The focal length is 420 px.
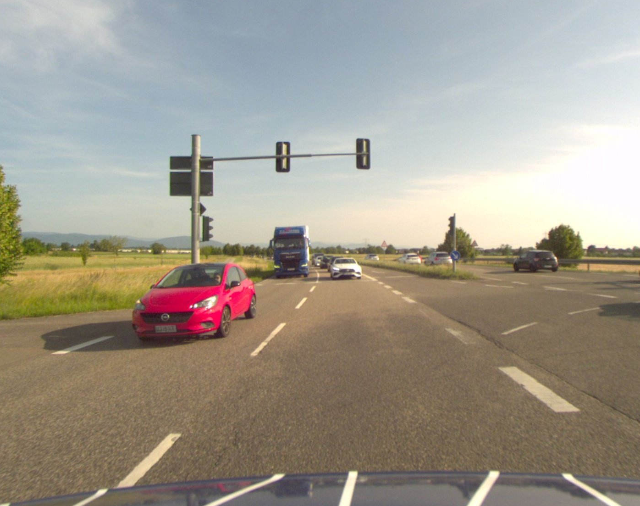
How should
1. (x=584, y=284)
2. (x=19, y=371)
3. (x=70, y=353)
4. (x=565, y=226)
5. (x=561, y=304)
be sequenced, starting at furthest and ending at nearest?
(x=565, y=226) → (x=584, y=284) → (x=561, y=304) → (x=70, y=353) → (x=19, y=371)

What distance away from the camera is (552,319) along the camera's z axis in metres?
9.29

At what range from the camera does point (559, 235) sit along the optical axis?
45553mm

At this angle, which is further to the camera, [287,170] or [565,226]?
[565,226]

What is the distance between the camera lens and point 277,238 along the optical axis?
101ft

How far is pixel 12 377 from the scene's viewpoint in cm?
679

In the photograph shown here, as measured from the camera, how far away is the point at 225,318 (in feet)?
27.6

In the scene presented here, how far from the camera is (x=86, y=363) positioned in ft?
24.6

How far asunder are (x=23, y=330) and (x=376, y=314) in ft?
29.8

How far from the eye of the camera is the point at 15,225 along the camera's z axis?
65.3ft

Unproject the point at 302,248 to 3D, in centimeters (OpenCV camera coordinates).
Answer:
(-108, -29, 3063)

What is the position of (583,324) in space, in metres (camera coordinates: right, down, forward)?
(5.68, 1.52, 8.44)

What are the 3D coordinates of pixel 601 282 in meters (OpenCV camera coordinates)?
(12.76, 1.35, 17.69)

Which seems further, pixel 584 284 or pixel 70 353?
pixel 584 284

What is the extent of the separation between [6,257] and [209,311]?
14.8 m

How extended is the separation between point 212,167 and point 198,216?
2.37 m

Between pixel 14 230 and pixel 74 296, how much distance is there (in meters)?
6.54

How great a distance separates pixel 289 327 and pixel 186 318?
284cm

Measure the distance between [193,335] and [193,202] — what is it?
12508 mm

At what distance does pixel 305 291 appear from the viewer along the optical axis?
1938 cm

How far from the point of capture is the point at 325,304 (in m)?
14.1

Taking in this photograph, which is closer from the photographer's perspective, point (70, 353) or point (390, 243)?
point (70, 353)

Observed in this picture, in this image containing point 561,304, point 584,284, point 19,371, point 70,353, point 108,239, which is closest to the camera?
point 19,371
